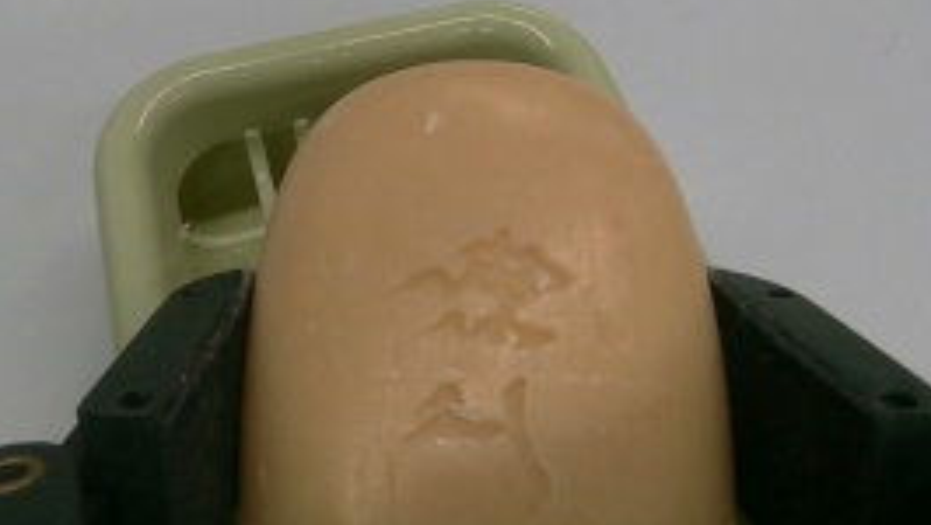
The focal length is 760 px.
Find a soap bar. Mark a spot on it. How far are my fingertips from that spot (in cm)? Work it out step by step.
Where the fingertips would meet: pixel (460, 330), depth ~ 11.4 cm
Soap bar: pixel (491, 502), depth ~ 6.9 cm
Ahead = object depth - fingertip depth = 6.9 - 11.4 = -4.5 cm
Right of the fingertips ~ -0.1 cm
Down from the fingertips ~ 1.3 cm
Straight-line distance = sqrt(ahead**2 + right**2 + down**2) = sqrt((-4.5)**2 + (-0.1)**2 + 1.3**2) = 4.7 cm
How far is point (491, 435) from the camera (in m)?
0.070
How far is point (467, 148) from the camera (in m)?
0.083
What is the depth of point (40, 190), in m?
0.151
